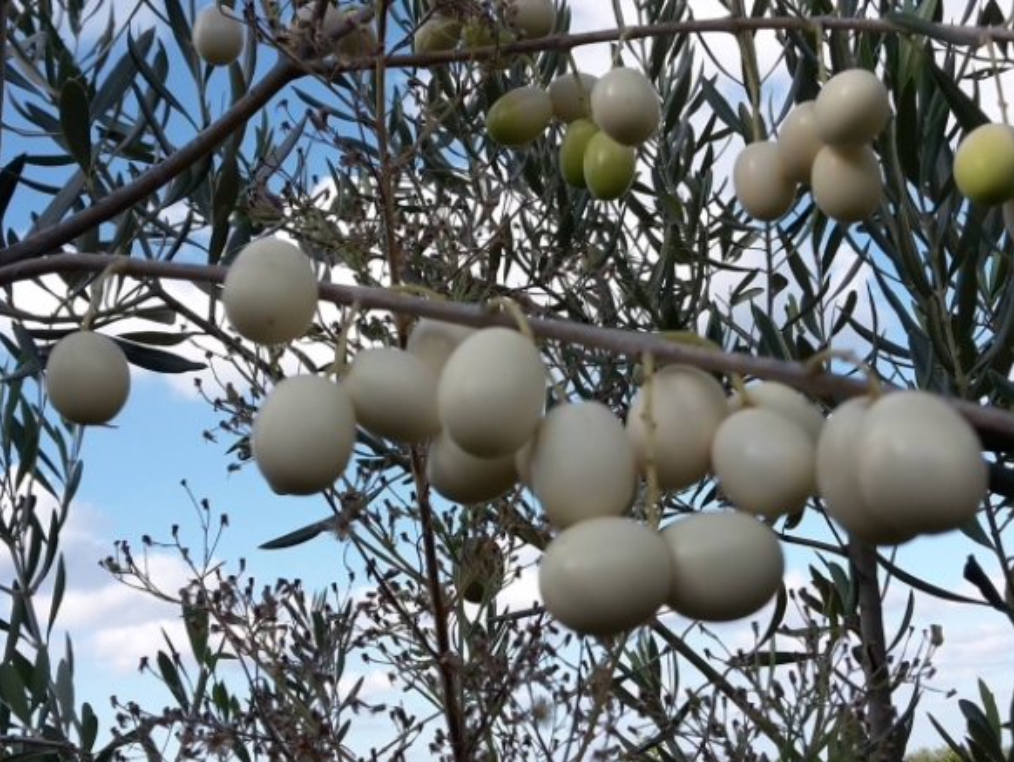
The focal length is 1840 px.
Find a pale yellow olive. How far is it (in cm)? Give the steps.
Location: (920, 464)
Edges: (887, 394), (952, 529)
Apparent size = √((952 - 887)² + (529 - 394)²) = 150 px
True size ≈ 2.0 cm
Depth = focal length × true size / apparent size = 1840 × 2.0 / 150 = 24.5 cm
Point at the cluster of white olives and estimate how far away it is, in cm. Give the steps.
Location: (588, 124)
Edges: (486, 114), (654, 133)
Apparent size = √((654 - 486)² + (133 - 114)²) = 169 px
True size ≈ 3.9 cm
Depth = focal length × true size / apparent size = 1840 × 3.9 / 169 = 42.5 cm
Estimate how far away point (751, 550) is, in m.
0.267
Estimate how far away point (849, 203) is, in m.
0.365
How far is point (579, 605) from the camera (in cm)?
26.5
